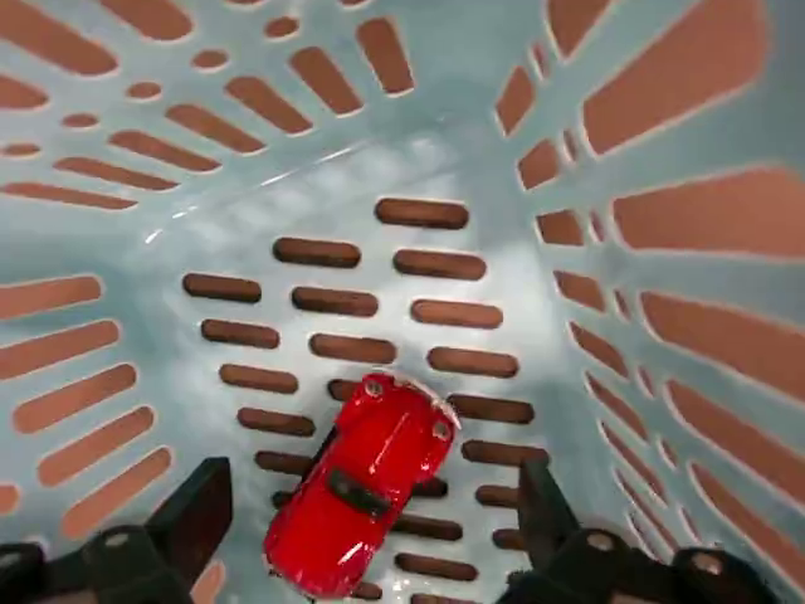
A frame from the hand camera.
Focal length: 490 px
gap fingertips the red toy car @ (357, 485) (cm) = 2.4
